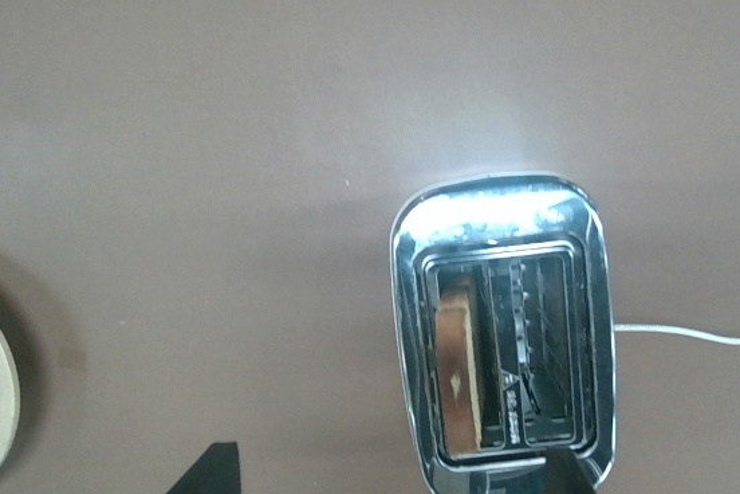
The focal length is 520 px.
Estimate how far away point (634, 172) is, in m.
0.530
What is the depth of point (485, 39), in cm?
51.3
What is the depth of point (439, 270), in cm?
36.7
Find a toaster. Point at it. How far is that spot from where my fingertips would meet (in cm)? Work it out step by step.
Where the fingertips would meet: at (398, 458), depth ≈ 16.4 cm
Toaster: at (503, 220), depth ≈ 35.6 cm
Ahead = object depth − fingertip depth = 35.6 − 16.4 = 19.2 cm
Right of the fingertips ≈ 5.9 cm
Down from the fingertips ≈ -9.3 cm
Total distance = √(ahead² + right² + down²) = √(19.2² + 5.9² + (-9.3)²) = 22.1 cm
